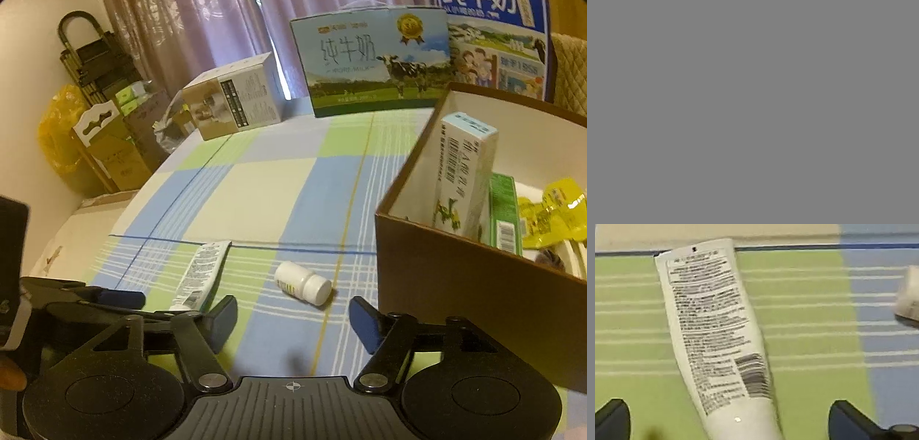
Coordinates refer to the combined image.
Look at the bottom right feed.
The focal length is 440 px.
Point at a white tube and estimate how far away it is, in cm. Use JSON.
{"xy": [723, 362], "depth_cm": 19.3}
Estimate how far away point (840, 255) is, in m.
0.245
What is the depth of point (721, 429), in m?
0.168
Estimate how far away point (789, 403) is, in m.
0.200
